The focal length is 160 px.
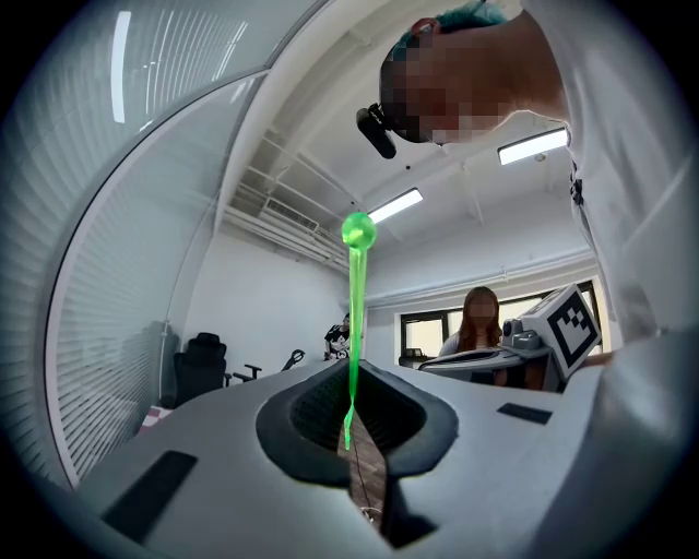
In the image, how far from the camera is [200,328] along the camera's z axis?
1.720 meters

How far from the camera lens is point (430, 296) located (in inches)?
113.73

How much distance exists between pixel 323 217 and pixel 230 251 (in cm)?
172.0

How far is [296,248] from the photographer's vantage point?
2.821 metres

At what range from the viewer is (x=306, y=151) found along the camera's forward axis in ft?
6.086

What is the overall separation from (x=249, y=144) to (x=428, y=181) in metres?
2.179

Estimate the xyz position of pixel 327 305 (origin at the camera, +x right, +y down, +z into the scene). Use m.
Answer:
(-0.494, 0.537, 3.424)

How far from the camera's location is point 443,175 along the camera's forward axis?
1.764 metres

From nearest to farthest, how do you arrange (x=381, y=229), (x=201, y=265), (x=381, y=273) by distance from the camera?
(x=201, y=265)
(x=381, y=229)
(x=381, y=273)

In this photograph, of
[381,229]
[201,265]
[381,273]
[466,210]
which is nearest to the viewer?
[201,265]

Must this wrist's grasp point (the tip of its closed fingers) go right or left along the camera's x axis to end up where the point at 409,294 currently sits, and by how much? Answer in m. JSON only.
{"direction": "right", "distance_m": 0.963}

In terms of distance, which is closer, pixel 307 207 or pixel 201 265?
pixel 201 265

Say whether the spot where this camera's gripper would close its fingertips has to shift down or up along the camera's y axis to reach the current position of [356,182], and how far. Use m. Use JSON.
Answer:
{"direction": "up", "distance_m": 1.532}

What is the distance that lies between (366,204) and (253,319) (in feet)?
8.367

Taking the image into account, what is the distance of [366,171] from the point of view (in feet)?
6.925

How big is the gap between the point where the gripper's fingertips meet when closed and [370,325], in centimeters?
358.2

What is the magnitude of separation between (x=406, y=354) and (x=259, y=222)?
10.943ft

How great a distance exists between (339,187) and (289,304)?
83.77 inches

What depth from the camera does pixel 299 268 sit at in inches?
124.43

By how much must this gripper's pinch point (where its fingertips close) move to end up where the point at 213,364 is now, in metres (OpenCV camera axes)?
(-1.324, 0.760, 1.104)

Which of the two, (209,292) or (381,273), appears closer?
(209,292)

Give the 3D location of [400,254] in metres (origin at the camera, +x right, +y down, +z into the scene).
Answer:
(1.051, -0.526, 3.387)

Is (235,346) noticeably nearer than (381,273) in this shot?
Yes

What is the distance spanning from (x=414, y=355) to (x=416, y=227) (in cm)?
238.6

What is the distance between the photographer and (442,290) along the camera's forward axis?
2.359m

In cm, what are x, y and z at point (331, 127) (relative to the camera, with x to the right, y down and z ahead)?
(-22.9, -183.8, 155.8)

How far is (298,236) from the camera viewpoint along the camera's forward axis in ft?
8.738
